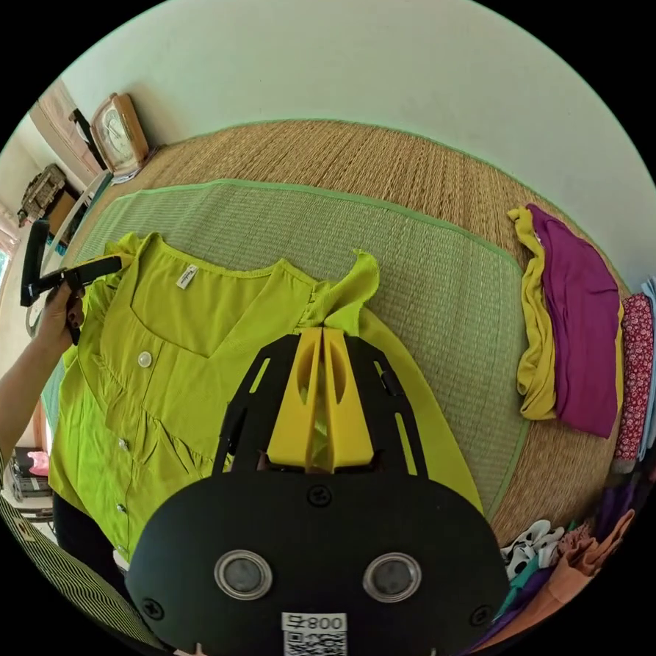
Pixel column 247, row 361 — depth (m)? 0.166
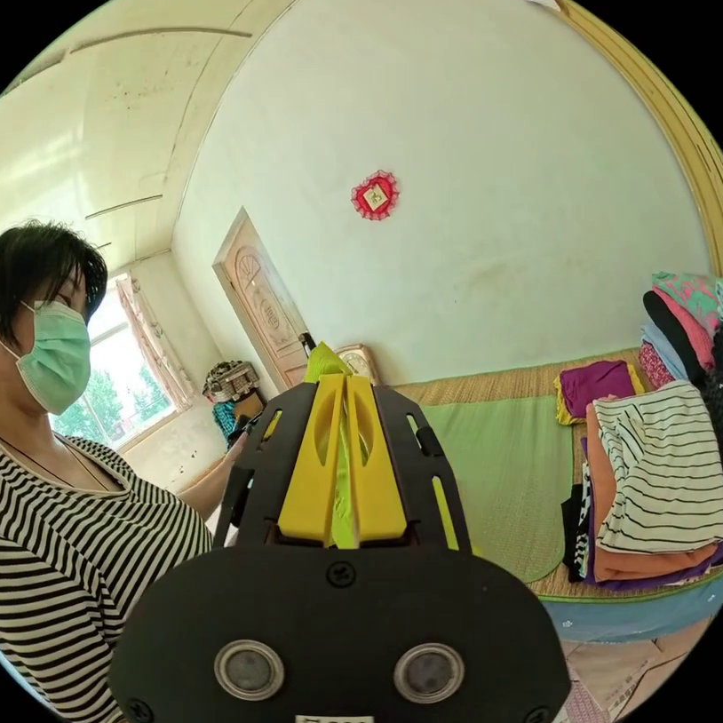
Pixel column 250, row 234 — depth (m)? 1.674
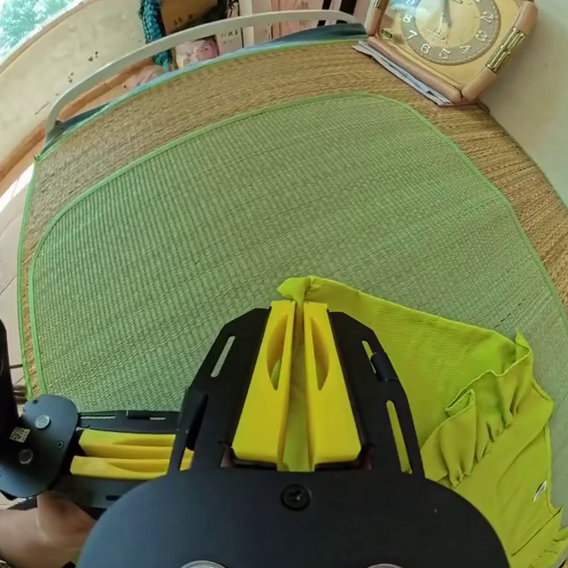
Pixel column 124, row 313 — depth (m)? 0.210
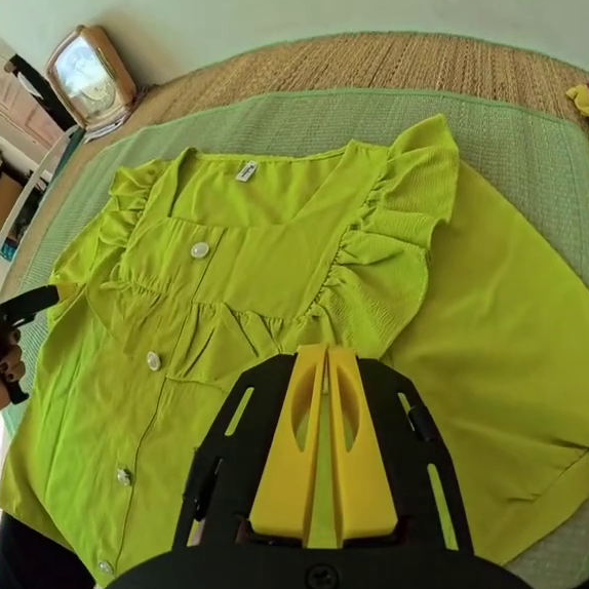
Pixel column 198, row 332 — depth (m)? 0.246
